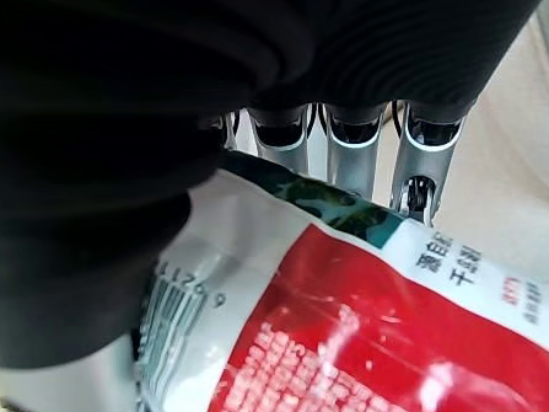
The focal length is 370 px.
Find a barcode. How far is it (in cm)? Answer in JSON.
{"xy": [172, 310], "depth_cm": 7.5}
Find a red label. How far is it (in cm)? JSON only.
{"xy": [369, 396], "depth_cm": 6.6}
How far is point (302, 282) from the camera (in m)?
0.077
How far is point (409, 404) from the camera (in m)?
0.065
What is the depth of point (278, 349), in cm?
7.0
